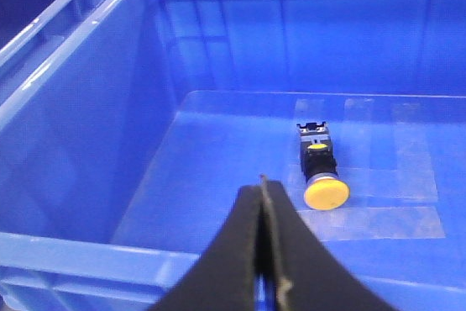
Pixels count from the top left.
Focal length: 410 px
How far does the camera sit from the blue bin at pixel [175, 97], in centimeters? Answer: 48.8
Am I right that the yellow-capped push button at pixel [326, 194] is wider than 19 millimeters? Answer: yes
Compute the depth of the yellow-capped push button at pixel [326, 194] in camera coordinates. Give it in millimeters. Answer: 367
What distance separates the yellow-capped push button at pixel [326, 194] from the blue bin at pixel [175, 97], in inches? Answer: 8.5
